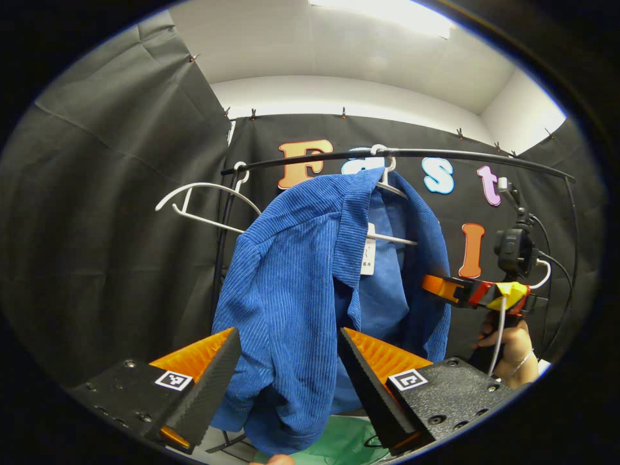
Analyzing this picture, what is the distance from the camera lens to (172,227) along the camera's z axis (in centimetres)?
67.1

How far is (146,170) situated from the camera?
465 mm

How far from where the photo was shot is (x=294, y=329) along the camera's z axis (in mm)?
207

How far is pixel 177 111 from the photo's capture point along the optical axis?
0.523m

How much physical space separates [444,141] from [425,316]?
1.191m

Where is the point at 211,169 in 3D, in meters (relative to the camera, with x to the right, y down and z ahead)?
(-0.503, -0.374, 0.935)

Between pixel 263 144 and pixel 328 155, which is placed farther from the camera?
pixel 263 144

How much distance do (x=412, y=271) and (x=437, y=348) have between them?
6.40 inches

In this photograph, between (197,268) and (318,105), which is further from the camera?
(318,105)

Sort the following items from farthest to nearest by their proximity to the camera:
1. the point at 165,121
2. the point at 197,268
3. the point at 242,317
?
the point at 197,268 > the point at 165,121 > the point at 242,317

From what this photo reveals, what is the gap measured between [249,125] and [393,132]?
0.860 meters

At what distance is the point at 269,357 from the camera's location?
168 millimetres

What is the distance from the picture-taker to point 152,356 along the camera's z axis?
462 millimetres

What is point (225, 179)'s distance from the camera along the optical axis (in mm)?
1034

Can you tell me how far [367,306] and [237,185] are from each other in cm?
41.1

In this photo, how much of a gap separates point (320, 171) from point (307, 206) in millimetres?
757

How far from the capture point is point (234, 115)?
1.086m

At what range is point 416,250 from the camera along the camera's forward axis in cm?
30.6

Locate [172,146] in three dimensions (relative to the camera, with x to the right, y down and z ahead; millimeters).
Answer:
(-497, -367, 574)

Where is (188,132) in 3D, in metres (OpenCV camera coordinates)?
(-0.490, -0.479, 0.652)

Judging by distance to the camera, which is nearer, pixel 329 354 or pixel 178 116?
pixel 329 354

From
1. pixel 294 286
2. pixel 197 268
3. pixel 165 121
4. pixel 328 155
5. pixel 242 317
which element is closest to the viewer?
pixel 242 317

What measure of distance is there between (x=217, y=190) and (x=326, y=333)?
3.264 feet
